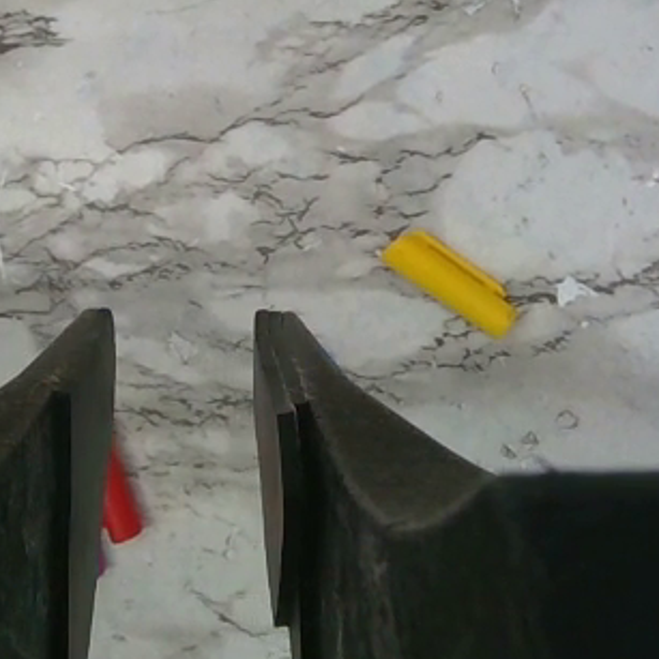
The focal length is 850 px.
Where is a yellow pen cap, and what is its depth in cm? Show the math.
Location: (417, 256)
Edges: (395, 241), (512, 321)
Apparent size = √((512 − 395)² + (321 − 241)²) = 142 px
True size ≈ 4.0 cm
Depth = focal length × true size ÷ apparent size = 850 × 4.0 ÷ 142 = 23.9 cm
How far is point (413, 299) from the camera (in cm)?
25.8
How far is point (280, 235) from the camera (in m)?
0.273
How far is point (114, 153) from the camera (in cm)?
29.3
